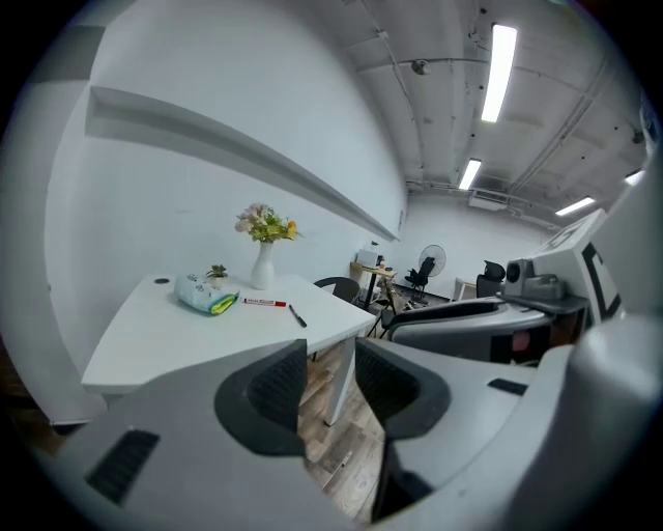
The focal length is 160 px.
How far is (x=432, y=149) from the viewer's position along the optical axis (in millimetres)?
2381

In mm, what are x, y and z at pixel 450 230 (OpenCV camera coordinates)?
(3399, -1026, 3876)

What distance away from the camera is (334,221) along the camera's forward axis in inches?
66.14

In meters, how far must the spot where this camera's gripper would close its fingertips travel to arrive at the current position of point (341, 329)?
0.371

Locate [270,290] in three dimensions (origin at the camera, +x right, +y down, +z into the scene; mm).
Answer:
(-268, 107, 639)

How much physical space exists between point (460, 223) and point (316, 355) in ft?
16.365

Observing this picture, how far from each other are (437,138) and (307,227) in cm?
295.9

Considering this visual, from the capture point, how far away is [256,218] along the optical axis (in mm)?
502

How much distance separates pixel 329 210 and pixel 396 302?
103.73 inches

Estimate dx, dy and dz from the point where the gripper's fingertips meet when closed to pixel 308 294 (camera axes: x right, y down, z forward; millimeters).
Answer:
(-122, 74, 582)

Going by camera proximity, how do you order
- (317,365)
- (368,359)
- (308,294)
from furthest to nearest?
(317,365) → (308,294) → (368,359)

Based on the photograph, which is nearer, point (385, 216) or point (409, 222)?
point (385, 216)

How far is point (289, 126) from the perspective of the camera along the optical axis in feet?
2.457

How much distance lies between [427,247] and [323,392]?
448.7 cm

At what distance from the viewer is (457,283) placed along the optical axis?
3.711 m

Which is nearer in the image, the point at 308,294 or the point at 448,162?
the point at 308,294

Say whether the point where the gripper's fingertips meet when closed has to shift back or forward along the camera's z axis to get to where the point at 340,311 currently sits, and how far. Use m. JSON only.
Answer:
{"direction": "forward", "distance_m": 0.466}

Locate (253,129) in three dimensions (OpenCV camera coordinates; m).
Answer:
(-0.407, -0.697, 0.590)

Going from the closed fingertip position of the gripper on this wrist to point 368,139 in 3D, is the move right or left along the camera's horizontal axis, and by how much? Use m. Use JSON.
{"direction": "right", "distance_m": 0.421}

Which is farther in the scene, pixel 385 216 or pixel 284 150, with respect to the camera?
pixel 385 216

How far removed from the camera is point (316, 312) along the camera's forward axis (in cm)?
53.0

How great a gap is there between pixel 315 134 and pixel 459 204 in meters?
4.825

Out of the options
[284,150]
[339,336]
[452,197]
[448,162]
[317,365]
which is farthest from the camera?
[452,197]

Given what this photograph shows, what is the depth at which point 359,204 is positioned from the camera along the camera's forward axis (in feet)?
5.762

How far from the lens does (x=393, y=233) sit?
138.15 inches

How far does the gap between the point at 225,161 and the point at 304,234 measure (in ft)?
2.674

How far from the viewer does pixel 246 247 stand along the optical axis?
0.915 m
